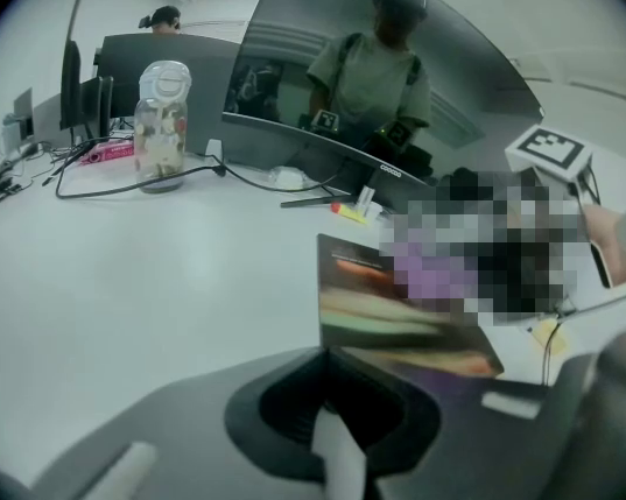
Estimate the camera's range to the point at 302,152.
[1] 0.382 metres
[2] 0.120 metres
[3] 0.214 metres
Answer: [1] 0.382 metres
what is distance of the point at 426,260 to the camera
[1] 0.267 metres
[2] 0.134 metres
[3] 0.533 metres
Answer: [2] 0.134 metres
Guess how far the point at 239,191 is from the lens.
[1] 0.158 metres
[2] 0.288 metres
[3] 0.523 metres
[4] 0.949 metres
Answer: [2] 0.288 metres
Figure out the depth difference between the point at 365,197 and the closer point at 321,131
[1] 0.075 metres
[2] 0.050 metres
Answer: [1] 0.075 metres
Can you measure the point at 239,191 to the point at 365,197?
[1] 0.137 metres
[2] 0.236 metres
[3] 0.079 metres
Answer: [2] 0.236 metres
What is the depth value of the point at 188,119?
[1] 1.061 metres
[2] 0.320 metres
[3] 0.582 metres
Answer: [2] 0.320 metres
